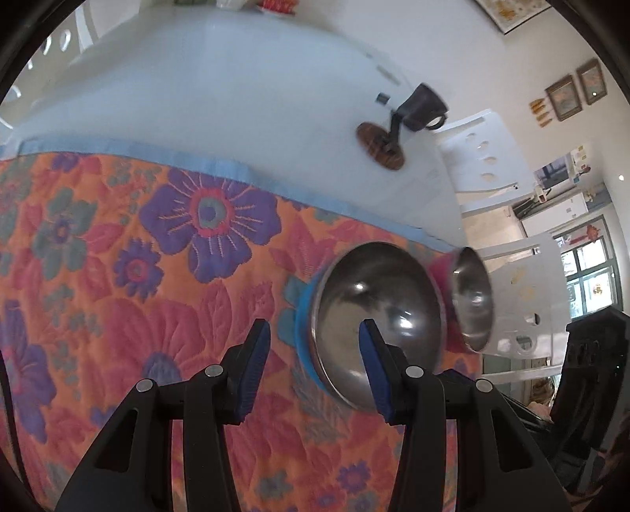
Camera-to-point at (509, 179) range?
474 mm
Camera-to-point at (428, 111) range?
348 mm
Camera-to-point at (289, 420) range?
156 mm
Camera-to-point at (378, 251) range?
165 mm
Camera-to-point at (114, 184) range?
142 mm
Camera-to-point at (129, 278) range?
134 mm
